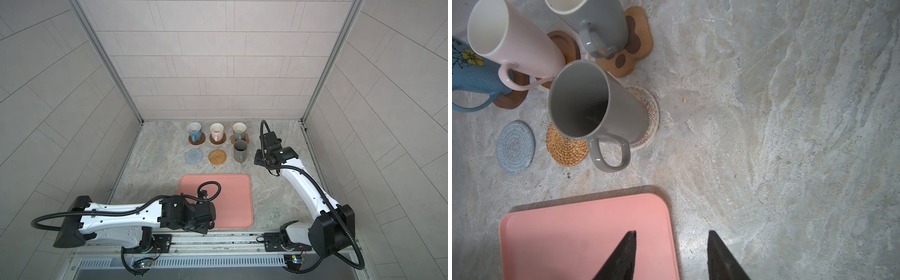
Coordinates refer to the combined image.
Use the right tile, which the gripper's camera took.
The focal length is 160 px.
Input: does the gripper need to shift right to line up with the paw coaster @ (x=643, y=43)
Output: No.
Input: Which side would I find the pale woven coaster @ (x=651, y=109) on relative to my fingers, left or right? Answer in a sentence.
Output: Compared with the jaws, the pale woven coaster @ (x=651, y=109) is off to the left.
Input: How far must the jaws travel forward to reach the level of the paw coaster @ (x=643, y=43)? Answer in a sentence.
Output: The paw coaster @ (x=643, y=43) lies ahead of the gripper tips, along the gripper axis, by 26.5 centimeters.
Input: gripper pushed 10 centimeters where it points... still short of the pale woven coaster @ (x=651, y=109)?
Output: Yes.
